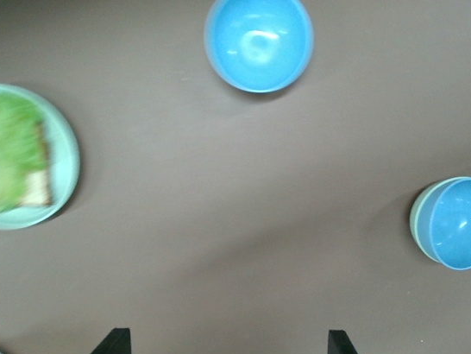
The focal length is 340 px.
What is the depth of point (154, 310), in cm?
54.5
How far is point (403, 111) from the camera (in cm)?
51.2
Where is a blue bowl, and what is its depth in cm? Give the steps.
Location: (258, 39)
Endpoints: (205, 46), (312, 46)
Apparent span = 312 - 205 = 107 px
Actual span ≈ 14.3 cm
Distance = focal length * actual span / apparent span = 340 * 14.3 / 107 = 45.4 cm
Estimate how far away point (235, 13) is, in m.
0.458
